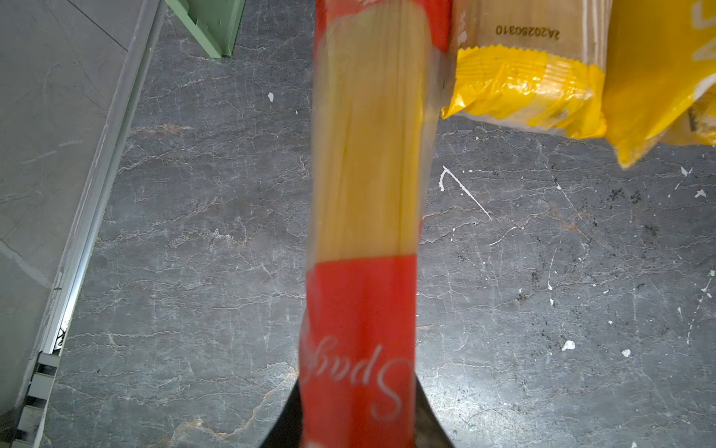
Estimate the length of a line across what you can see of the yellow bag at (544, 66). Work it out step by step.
Physical size ≈ 6.3 cm
Edge pixels: (456, 62), (603, 69)
Apparent size = √((603 - 456)² + (69 - 62)²) = 147 px
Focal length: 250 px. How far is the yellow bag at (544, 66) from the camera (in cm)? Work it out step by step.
Depth = focal length · physical size / apparent size = 250 · 6.3 / 147 = 10.7 cm
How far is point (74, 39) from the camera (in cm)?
28.0
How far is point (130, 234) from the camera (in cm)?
26.0
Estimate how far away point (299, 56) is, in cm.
28.1
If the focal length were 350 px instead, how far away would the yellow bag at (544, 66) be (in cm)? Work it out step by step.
Depth = focal length · physical size / apparent size = 350 · 6.3 / 147 = 15.0 cm
